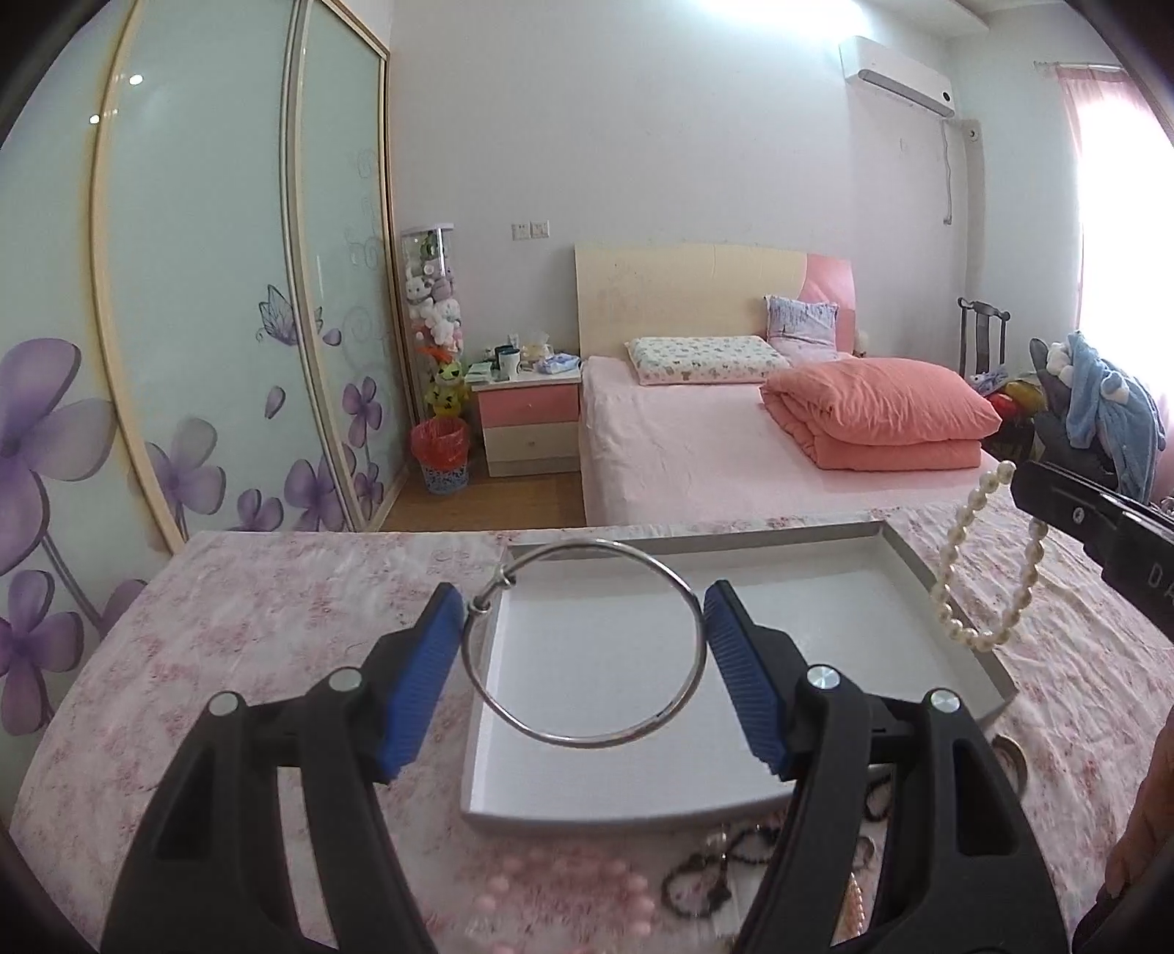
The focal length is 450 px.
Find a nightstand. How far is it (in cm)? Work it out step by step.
Pixel: (532, 412)
Edge pixels: (526, 371), (532, 474)
Size in the image = sqrt((532 - 526)^2 + (474 - 371)^2) = 103 px
Actual size ≈ 45.8 cm
Distance from the camera = focal length * actual size / size in the image = 450 * 45.8 / 103 = 200.1 cm
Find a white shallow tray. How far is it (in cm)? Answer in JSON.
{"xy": [585, 650], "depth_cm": 27.8}
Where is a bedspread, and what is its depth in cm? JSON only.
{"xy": [254, 614], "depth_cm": 29.8}
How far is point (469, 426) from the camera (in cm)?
193.3
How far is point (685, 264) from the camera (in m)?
1.904
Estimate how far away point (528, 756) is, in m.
0.210
